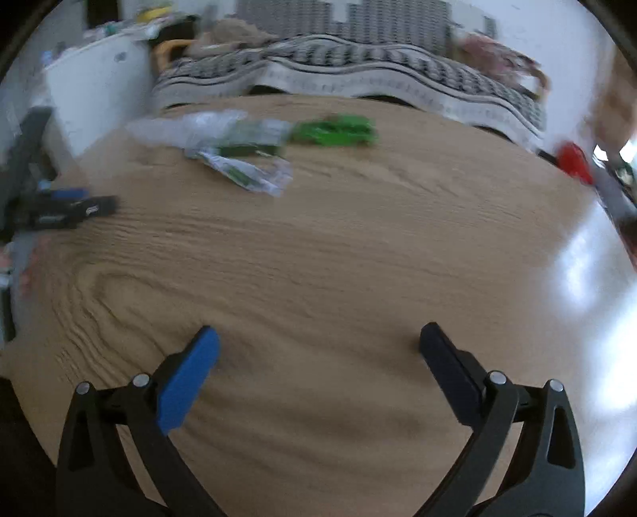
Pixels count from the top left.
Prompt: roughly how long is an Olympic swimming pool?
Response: 50 metres

Prompt: Estimate the camera's range to the point at [343, 335]. Use millimetres. No need to be exact. Just the number.
Response: 122

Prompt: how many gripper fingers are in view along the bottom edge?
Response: There are two gripper fingers along the bottom edge.

Prompt: What distance separates the point at [277, 322] from the camera, in millimetres? No need to be exact. Just the number.
Response: 126

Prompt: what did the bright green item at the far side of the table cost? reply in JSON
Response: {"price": null, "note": "can't tell the price from a photo"}

Prompt: Which one's further back, the table located at [319, 278] or the spot located at [335, 134]?
Response: spot located at [335, 134]

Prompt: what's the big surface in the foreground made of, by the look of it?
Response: light wood grain

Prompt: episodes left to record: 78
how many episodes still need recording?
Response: 78 episodes

